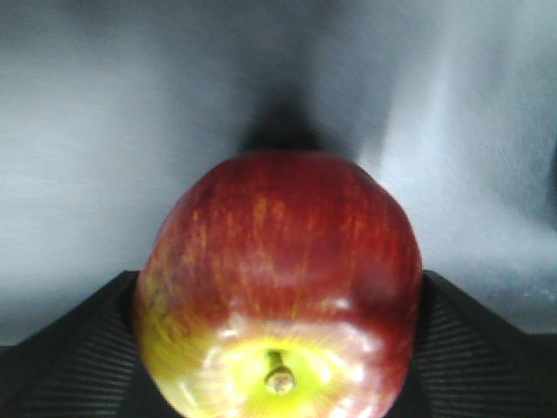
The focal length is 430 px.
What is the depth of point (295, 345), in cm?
9.2
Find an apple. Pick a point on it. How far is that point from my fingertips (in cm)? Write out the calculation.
Where the fingertips would meet: at (276, 305), depth ≈ 12.0 cm
Apple: at (277, 295), depth ≈ 8.8 cm
Forward = object depth - fingertip depth = 8.8 - 12.0 = -3.2 cm
Right of the fingertips ≈ 0.0 cm
Down from the fingertips ≈ -1.0 cm
Total distance = √(forward² + right² + down²) = √((-3.2)² + 0.0² + (-1.0)²) = 3.4 cm
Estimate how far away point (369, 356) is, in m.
0.09
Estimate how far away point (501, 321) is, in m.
0.09
